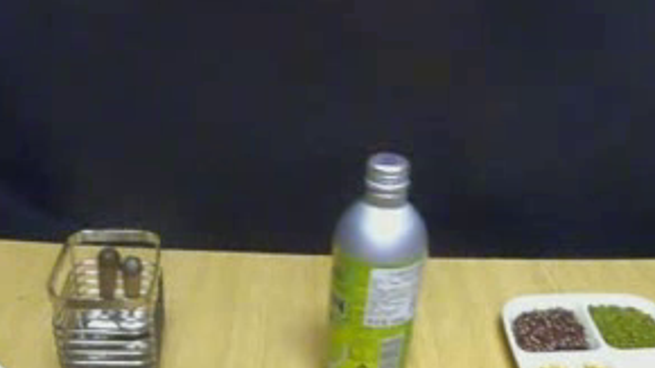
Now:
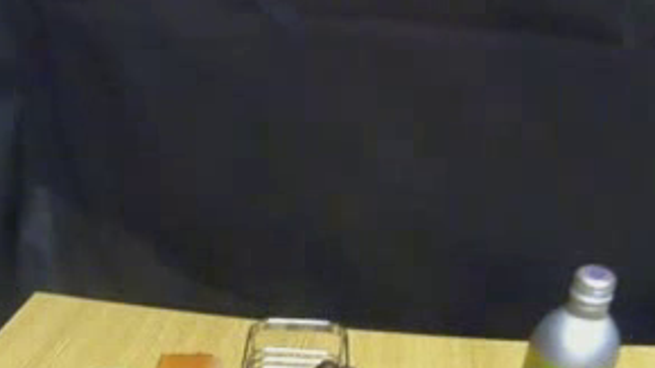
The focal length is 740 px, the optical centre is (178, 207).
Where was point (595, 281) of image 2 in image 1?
[387, 167]
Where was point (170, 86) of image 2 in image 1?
[12, 28]
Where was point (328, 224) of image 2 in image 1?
[171, 153]
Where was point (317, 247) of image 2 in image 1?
[162, 177]
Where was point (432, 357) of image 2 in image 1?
[271, 273]
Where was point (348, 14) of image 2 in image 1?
out of view
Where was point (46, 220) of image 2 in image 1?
out of view
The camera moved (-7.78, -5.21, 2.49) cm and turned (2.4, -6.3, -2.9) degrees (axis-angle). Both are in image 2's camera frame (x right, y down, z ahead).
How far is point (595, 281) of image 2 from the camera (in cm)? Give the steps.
In image 1: (387, 167)
Lens distortion: too large to triangulate
Depth by eye ~ 40.1 cm
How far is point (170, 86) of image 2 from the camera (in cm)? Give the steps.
In image 1: (12, 28)
Lens distortion: too large to triangulate
Depth by eye ~ 78.7 cm
